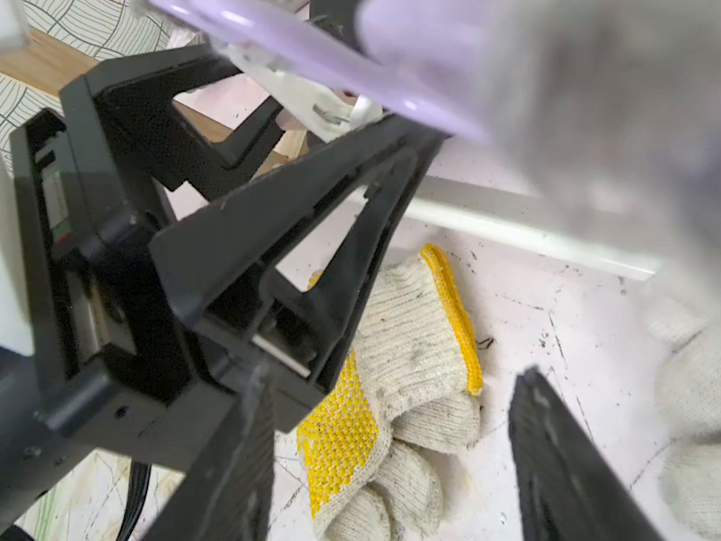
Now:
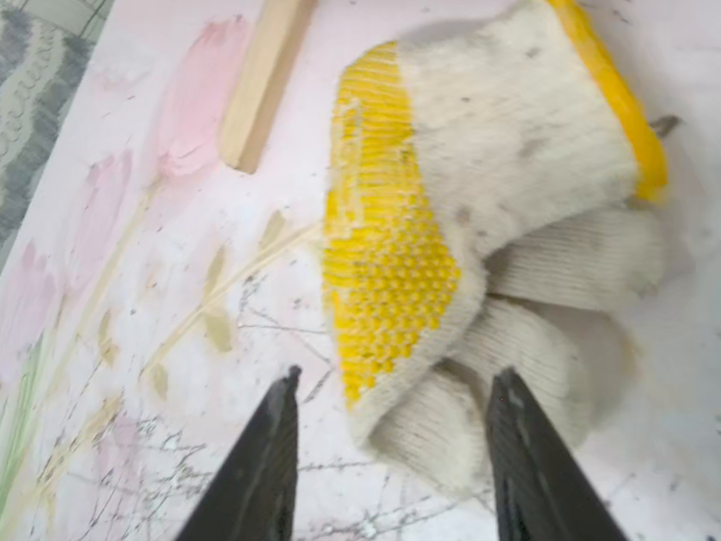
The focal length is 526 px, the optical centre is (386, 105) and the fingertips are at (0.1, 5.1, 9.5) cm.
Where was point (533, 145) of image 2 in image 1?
[418, 355]
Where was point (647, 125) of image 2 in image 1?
[475, 347]
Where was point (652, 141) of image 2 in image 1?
[475, 359]
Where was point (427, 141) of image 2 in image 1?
[361, 344]
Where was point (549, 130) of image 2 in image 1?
[426, 346]
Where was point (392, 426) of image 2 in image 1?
[338, 524]
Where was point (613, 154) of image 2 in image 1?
[456, 366]
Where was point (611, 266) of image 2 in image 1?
[455, 428]
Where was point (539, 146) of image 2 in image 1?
[420, 356]
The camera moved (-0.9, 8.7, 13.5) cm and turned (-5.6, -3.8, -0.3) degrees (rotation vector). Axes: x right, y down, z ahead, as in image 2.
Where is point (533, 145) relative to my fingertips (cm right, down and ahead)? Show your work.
Match in image 1: (418, 355)
Lens distortion: small, but non-square pixels can throw off triangulation
Depth ≈ 15.9 cm
Right of the camera = (x − centre x) × depth ÷ focal length = (533 − 386) × 15.9 ÷ 526 = 4.4 cm
Down from the camera = (y − centre y) × depth ÷ focal length = (145 − 105) × 15.9 ÷ 526 = 1.2 cm
From the fingertips = (right, down, depth) − fingertips = (4.4, 1.2, 15.9) − (0.1, 5.1, 9.5) = (4.3, -3.9, 6.4) cm
Between the fingers? no
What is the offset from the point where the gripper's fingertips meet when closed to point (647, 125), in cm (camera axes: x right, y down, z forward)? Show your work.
Match in image 1: (475, 347)
Lens distortion: small, but non-square pixels can throw off triangulation
Depth ≈ 14.3 cm
Right of the camera = (x − centre x) × depth ÷ focal length = (647 − 386) × 14.3 ÷ 526 = 7.1 cm
Down from the camera = (y − centre y) × depth ÷ focal length = (125 − 105) × 14.3 ÷ 526 = 0.5 cm
From the fingertips = (right, down, depth) − fingertips = (7.1, 0.5, 14.3) − (0.1, 5.1, 9.5) = (7.0, -4.6, 4.8) cm
Between the fingers? no
